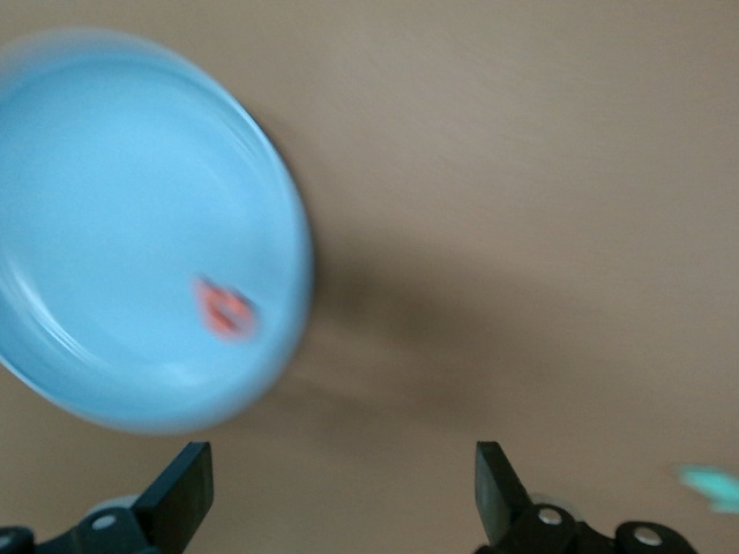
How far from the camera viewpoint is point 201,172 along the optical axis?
0.236 meters

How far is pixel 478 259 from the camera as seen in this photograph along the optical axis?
24.1 centimetres

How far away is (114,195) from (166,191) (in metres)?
0.030

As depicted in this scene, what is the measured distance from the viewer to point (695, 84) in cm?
21.4

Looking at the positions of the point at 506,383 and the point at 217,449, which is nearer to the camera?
the point at 506,383

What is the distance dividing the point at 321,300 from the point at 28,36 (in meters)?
0.207

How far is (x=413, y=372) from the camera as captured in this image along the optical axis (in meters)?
0.258

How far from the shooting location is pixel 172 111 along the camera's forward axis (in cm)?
22.9

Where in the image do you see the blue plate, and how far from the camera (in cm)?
(117, 173), 24.0 cm

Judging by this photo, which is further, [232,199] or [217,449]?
[217,449]

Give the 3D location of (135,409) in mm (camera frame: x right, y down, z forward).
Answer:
(-133, 71, 248)

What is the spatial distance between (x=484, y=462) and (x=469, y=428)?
13.2cm

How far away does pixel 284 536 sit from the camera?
0.942 feet

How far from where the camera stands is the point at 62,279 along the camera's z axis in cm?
25.4

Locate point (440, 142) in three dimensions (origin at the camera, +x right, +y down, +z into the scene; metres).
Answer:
(0.035, -0.072, 0.230)

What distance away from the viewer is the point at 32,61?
22.0 centimetres

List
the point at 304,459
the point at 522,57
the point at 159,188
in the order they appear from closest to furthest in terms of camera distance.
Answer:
1. the point at 522,57
2. the point at 159,188
3. the point at 304,459

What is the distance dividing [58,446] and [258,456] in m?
0.132
